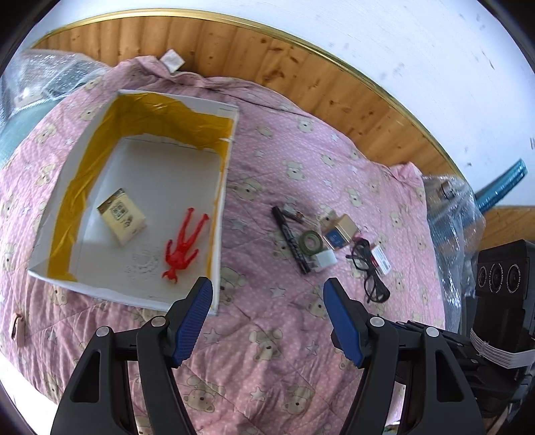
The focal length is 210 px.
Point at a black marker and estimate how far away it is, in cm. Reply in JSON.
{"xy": [290, 239], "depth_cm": 36.3}
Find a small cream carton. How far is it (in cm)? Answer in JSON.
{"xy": [122, 221], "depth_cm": 24.7}
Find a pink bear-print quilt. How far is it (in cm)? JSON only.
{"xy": [268, 368], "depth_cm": 26.0}
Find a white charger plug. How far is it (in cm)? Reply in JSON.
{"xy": [325, 259], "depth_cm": 36.3}
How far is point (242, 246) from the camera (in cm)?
33.4
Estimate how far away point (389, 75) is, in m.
0.351
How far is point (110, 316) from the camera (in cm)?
20.9
